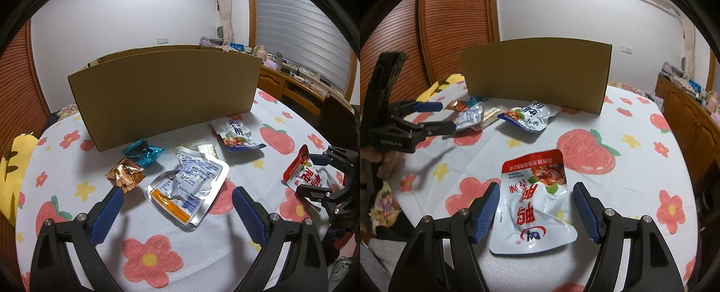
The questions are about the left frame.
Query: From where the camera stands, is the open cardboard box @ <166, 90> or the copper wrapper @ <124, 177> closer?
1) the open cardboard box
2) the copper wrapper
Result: 2)
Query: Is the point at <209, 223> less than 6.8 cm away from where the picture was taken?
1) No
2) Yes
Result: 1)
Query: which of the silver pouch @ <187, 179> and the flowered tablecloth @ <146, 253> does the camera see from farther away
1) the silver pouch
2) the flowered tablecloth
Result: 1)
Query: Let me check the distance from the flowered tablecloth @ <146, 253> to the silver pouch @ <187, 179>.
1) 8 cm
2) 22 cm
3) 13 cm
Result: 1)
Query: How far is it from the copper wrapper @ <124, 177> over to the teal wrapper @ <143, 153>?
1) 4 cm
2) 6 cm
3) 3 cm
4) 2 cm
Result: 1)
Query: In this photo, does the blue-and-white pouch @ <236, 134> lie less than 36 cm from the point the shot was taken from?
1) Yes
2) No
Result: 1)
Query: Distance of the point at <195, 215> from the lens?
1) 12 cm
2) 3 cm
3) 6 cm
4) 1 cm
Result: 1)
